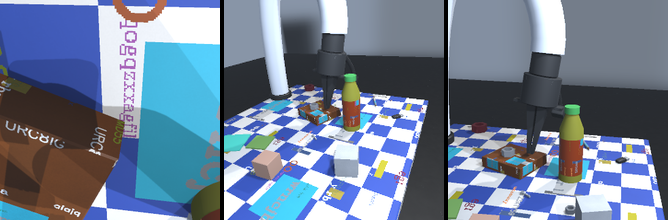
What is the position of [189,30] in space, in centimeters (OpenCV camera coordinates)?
(2.8, -2.8, 8.8)

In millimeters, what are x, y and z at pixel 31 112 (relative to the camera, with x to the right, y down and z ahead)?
(-30, 1, 98)

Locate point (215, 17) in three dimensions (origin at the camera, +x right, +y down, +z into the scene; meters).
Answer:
(0.035, -0.031, 0.084)

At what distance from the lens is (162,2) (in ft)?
0.276

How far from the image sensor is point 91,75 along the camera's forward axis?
104 mm

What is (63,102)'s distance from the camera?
0.109 metres

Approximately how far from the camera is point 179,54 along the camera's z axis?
3.68 inches

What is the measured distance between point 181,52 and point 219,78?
18 millimetres

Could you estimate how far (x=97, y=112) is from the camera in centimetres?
11.2

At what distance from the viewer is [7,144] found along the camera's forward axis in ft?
0.324

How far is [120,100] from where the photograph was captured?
10.9 centimetres

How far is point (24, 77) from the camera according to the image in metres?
0.109

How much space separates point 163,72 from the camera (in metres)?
0.098
